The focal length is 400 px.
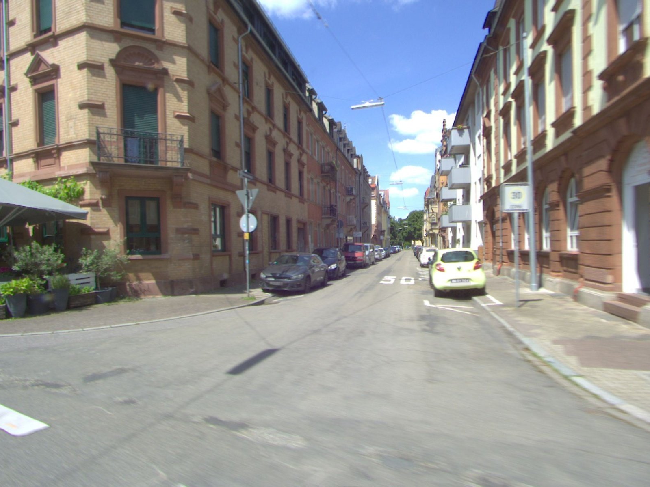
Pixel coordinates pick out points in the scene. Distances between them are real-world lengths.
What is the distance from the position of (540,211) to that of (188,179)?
12481 millimetres

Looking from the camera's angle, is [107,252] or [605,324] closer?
[605,324]

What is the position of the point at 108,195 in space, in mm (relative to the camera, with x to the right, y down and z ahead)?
(-6619, -1419, 12678)

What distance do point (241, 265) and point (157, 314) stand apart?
7160 mm

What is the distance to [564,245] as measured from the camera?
1183 centimetres

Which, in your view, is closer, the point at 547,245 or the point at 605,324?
the point at 605,324

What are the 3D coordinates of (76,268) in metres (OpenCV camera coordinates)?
(-6.96, 0.67, 11.66)

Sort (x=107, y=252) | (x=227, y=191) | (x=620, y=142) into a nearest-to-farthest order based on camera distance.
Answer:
(x=620, y=142) → (x=107, y=252) → (x=227, y=191)

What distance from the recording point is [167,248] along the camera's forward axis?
44.1 feet

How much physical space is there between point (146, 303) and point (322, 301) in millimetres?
5119

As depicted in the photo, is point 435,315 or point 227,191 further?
point 227,191

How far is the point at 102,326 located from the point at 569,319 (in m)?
10.0

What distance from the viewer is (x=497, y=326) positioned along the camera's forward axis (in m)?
8.09

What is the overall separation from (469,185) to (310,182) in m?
12.2

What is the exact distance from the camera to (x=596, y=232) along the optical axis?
9.00 m

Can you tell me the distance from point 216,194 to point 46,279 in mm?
6338

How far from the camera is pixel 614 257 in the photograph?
8.43 m

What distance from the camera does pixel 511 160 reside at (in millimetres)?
17196

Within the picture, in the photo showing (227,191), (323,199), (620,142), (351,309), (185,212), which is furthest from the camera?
(323,199)

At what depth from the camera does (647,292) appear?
27.1 ft

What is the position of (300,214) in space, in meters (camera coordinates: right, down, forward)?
(-1.62, -1.92, 27.51)

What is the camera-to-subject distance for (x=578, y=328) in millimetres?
7197

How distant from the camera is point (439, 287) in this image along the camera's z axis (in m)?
12.3
